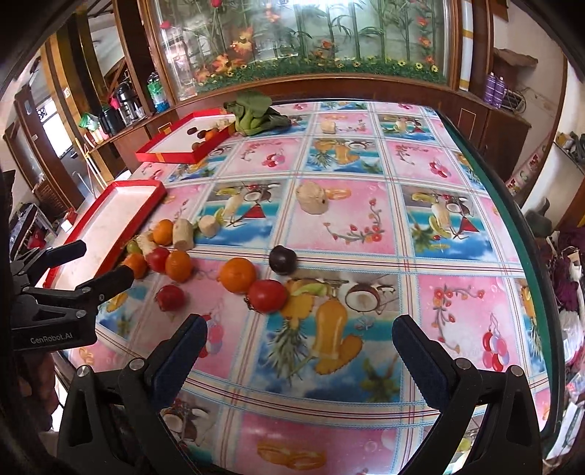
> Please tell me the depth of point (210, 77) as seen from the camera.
40.5 inches
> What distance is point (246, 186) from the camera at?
13.0 inches
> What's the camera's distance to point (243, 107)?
16.1 inches
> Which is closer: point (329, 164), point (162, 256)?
point (162, 256)
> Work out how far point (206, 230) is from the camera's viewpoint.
10.5 inches
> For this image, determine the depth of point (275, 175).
13.3 inches
